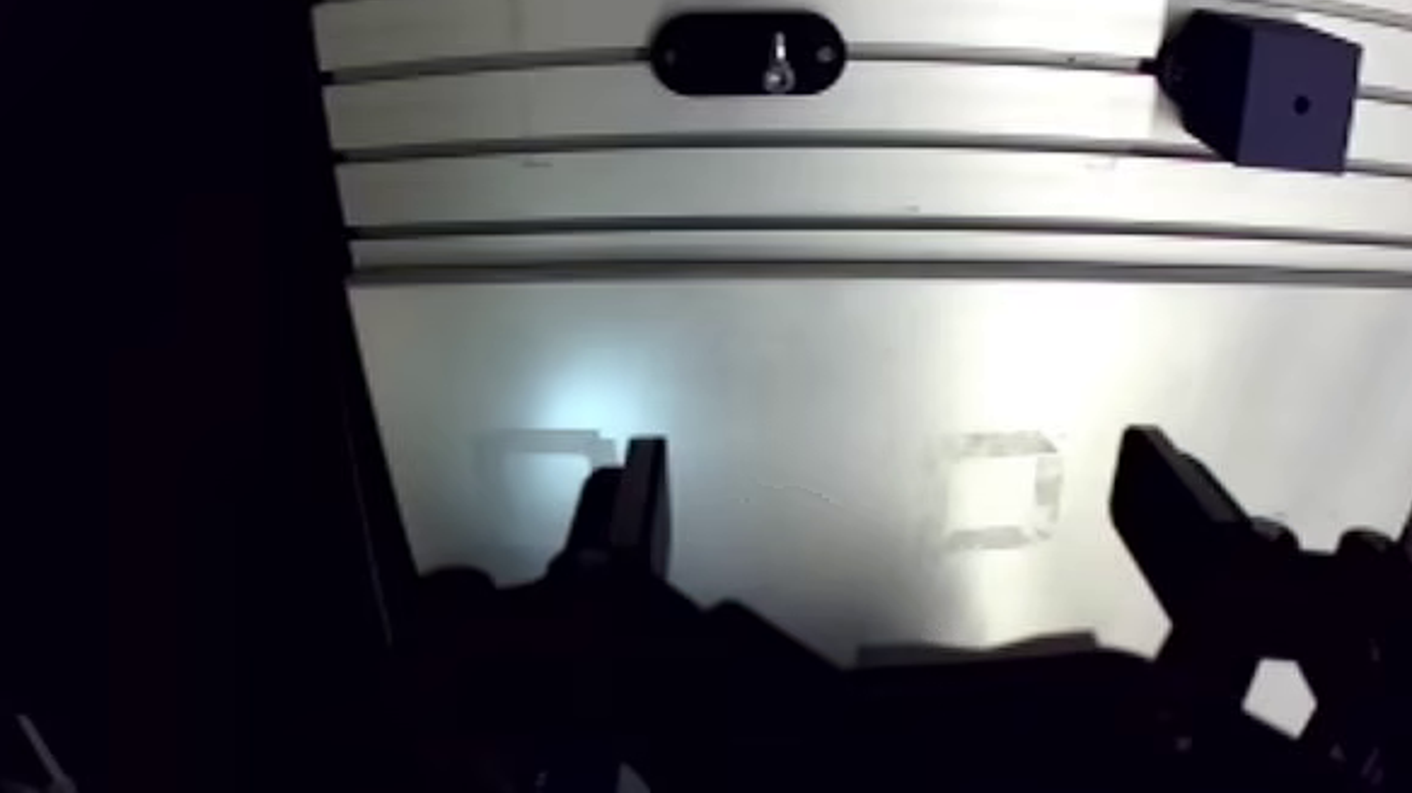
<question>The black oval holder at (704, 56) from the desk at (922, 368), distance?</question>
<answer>23.0 centimetres</answer>
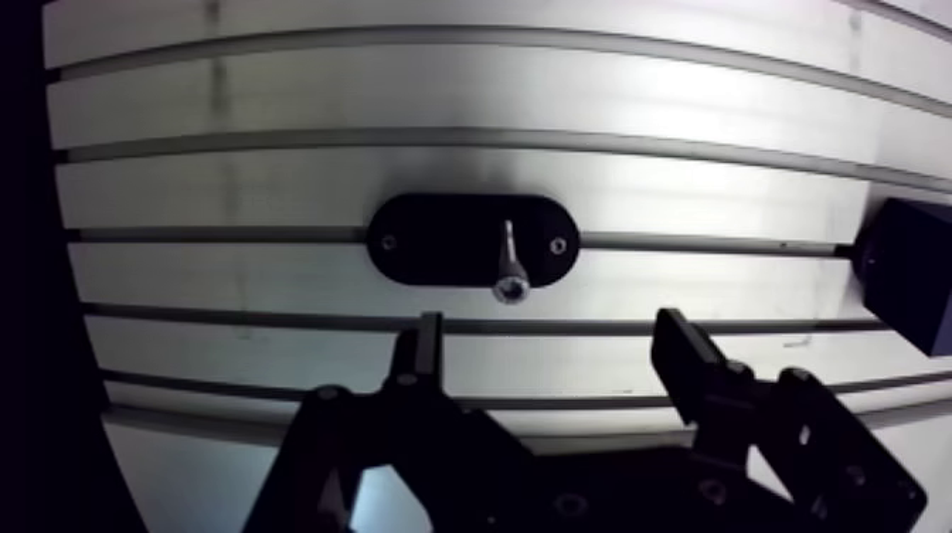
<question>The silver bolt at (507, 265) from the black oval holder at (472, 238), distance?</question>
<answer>3.5 centimetres</answer>
